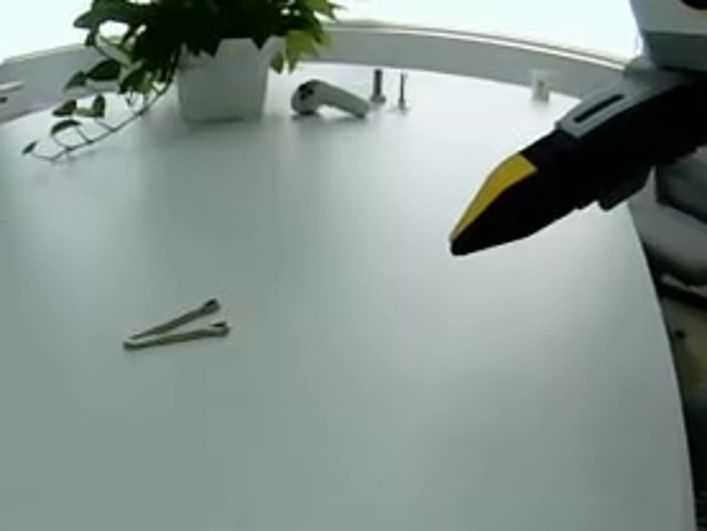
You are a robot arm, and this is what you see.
- What depth does the camera see the point at column 310, row 335 at, in mm? No need to be exact.
- 260 millimetres
- Which is closer: the point at column 287, row 325, the point at column 113, row 233?
- the point at column 287, row 325
- Quick one: how much further out is the point at column 692, row 225 than the point at column 65, row 284, in mm? No need to be exact.
- 1216 millimetres
- distance from the point at column 287, row 325 to the point at column 218, row 42, in mm? No need to be exact.
- 540 millimetres
- the point at column 218, row 42 or the point at column 100, row 361 nearer to camera
- the point at column 100, row 361
